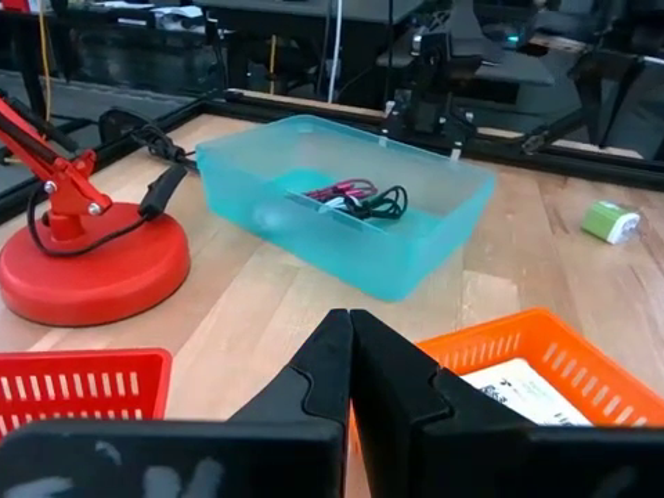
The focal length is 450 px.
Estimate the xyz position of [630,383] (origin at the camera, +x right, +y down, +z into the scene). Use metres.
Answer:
(0.161, 0.073, 0.252)

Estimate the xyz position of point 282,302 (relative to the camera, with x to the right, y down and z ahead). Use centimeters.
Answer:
(-4.0, 4.3, 35.7)

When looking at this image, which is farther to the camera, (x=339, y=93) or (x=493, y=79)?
(x=339, y=93)

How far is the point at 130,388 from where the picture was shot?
8.92 inches

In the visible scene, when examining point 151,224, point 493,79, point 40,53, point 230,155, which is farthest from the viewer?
point 40,53

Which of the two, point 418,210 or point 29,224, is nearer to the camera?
point 29,224

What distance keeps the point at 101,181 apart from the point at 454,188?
1.288 ft

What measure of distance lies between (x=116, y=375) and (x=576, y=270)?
0.418 m

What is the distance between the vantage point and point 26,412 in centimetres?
22.1

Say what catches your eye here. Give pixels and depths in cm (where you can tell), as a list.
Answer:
- purple strap [329, 191]
- white printed card [529, 388]: 26.5 cm

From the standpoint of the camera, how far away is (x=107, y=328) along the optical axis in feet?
1.013

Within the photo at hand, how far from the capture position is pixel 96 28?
74.37 inches

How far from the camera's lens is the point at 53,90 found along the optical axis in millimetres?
3372

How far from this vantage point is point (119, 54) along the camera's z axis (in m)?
3.344

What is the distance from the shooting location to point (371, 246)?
0.352 metres

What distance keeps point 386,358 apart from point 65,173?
0.326m

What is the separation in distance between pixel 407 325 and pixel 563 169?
451 mm

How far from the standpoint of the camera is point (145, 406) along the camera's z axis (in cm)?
23.1
